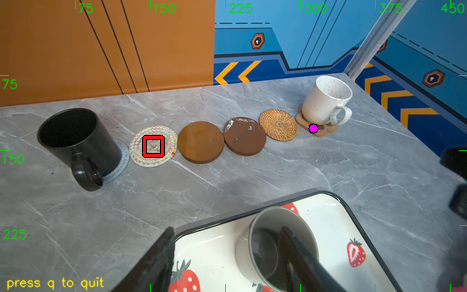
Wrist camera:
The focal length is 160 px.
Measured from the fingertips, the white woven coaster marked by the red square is 32.3 centimetres away.
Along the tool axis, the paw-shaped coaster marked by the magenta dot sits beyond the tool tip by 35.8 centimetres.
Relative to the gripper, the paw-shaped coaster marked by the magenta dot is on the right.
